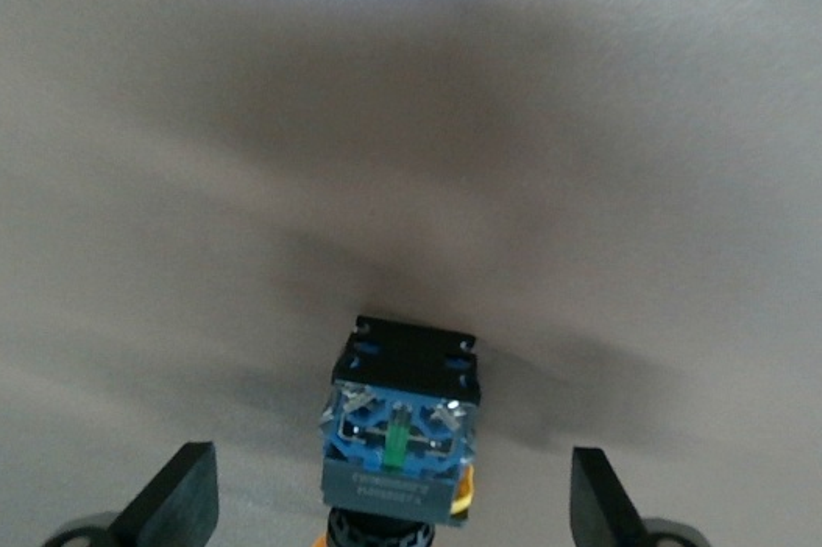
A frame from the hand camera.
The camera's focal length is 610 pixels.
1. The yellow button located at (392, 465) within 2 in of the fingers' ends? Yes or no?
Yes.
